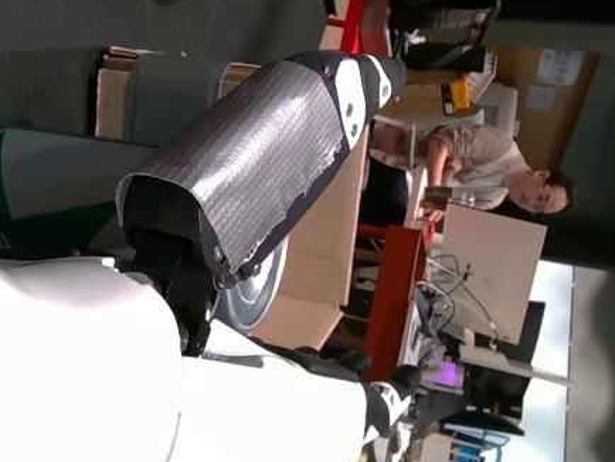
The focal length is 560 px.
The distance from the camera to the person at (509, 172) comes out to 2.2 m.
The distance from the camera to point (339, 271) comes out to 0.5 m.
The distance from the camera to point (559, 124) comes out to 4.1 m.
The distance from the camera to point (420, 24) comes out to 1.7 m.
The distance from the camera to point (563, 231) comes out to 4.3 m.
The distance from the camera to point (509, 104) comes out to 4.1 m.
